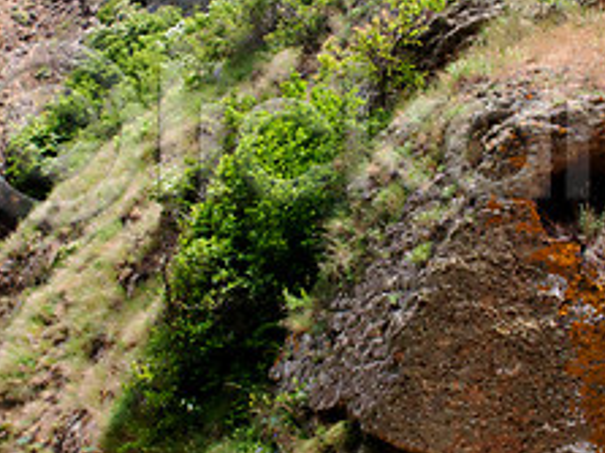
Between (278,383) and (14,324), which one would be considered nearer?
(278,383)

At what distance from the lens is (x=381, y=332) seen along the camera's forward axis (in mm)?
5885

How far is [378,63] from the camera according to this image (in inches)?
377

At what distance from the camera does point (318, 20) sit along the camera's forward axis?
47.4 ft

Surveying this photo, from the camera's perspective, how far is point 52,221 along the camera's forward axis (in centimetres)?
1671

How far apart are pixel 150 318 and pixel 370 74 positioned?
4.24 metres

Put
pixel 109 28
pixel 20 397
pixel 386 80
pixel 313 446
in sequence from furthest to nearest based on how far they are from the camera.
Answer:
pixel 109 28, pixel 20 397, pixel 386 80, pixel 313 446

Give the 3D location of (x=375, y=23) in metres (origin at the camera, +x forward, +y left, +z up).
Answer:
(9.75, -0.94, 2.61)

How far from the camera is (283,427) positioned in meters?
6.85

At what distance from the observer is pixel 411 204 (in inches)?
252

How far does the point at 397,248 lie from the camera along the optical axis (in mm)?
6253

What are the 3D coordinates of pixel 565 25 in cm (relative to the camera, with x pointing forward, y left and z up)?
(760, -263, 201)

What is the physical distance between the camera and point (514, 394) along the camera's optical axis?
5181mm

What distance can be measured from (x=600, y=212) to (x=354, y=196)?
2571 millimetres

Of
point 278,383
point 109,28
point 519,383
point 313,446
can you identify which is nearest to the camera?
point 519,383

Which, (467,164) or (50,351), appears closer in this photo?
(467,164)

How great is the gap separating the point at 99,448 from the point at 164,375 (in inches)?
46.6

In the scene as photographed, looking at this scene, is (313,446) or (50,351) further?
(50,351)

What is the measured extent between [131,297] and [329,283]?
5361mm

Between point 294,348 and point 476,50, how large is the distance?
3629 mm

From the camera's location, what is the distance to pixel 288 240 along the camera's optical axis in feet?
28.5

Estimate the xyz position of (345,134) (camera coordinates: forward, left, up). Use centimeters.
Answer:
(908, -51, 110)

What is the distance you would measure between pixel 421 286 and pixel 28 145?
2069 centimetres
